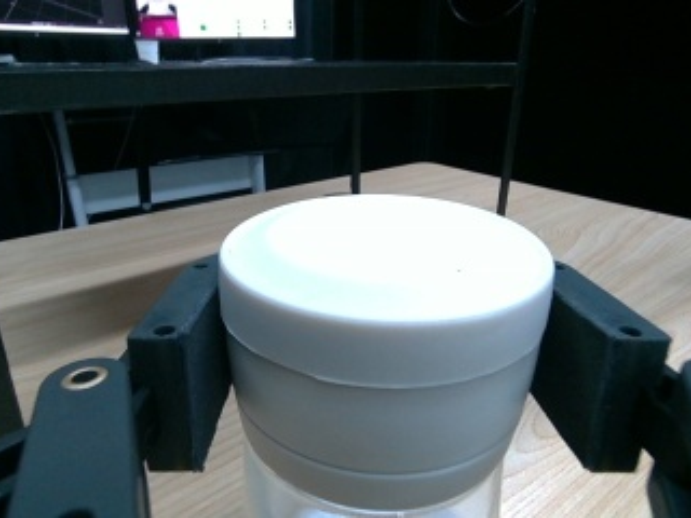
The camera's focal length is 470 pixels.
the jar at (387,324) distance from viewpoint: 6cm
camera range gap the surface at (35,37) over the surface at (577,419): 146cm
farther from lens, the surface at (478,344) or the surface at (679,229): The surface at (679,229)
